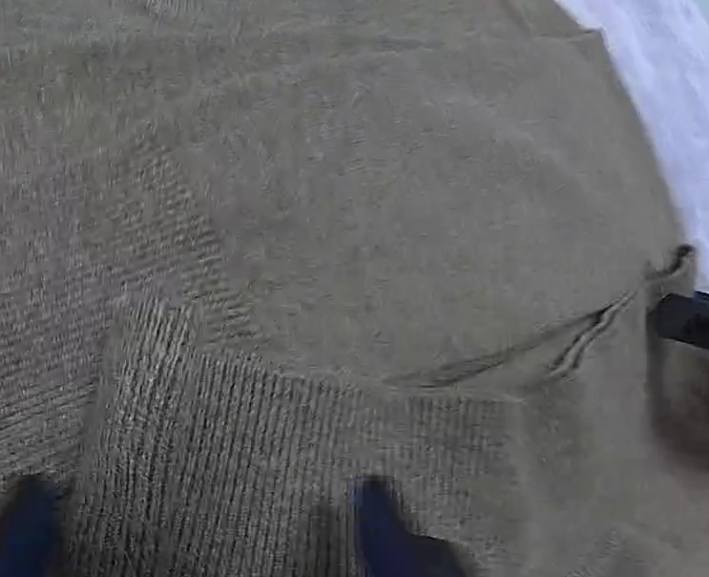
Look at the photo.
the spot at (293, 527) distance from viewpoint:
15.4 cm
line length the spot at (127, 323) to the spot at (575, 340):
18.6 cm
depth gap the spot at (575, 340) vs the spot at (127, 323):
9.7 cm
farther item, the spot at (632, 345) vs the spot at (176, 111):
the spot at (632, 345)
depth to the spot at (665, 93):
42.1 cm
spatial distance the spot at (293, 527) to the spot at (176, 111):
13.3 cm
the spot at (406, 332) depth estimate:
19.8 cm
